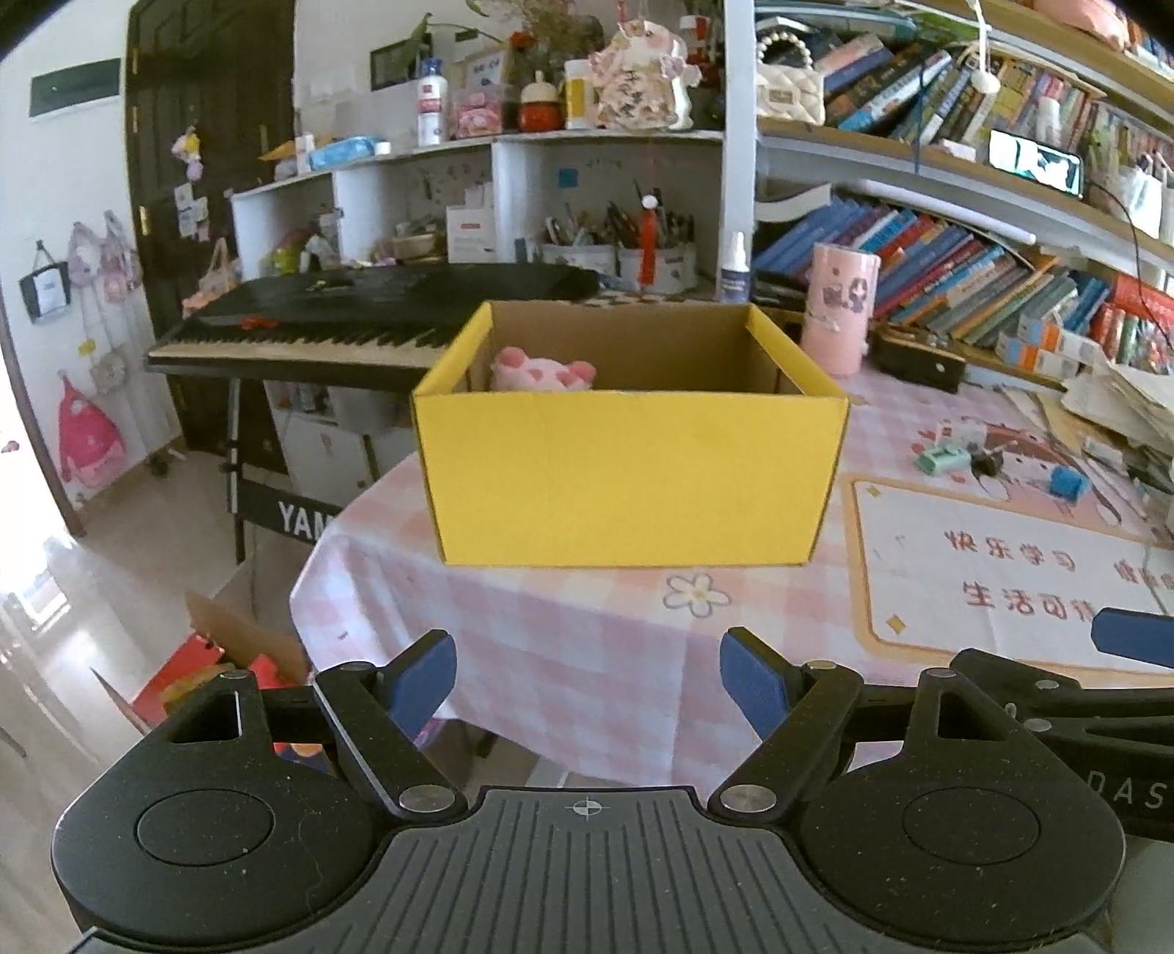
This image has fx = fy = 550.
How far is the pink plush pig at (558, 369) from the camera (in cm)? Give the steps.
Actual size ≈ 8.7 cm
Edge pixels: (491, 369), (596, 369)
Size in pixels = 596 − 491 = 105 px
Distance from the camera = focal length × actual size / size in pixels = 550 × 8.7 / 105 = 45.6 cm
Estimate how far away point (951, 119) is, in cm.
52.1
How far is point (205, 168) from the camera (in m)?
1.223
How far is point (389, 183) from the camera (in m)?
1.027
